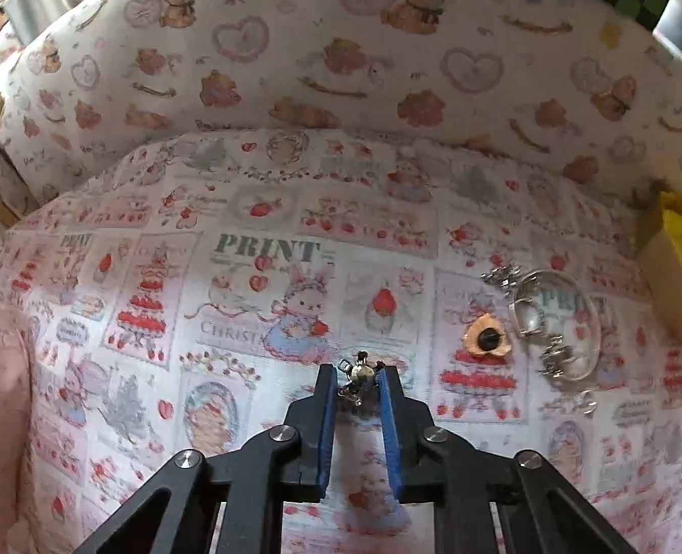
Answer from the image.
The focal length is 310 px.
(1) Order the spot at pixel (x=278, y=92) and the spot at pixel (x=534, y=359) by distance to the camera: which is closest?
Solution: spot at pixel (x=534, y=359)
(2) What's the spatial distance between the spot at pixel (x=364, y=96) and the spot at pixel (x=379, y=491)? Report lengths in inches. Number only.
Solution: 8.2
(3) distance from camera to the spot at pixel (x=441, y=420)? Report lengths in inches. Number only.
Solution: 4.7
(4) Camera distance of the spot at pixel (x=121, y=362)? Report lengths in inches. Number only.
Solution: 5.1
